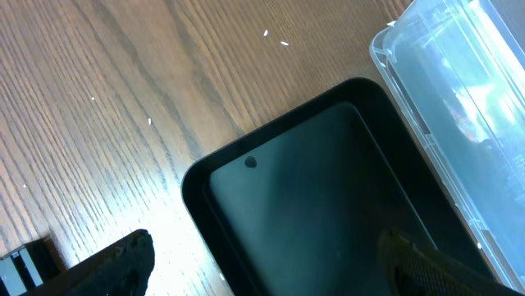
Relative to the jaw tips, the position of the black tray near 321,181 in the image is higher.
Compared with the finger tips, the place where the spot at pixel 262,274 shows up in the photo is lower.
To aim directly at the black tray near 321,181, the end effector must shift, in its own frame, down.
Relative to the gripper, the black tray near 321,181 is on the right.
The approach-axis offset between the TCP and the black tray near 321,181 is 145mm.
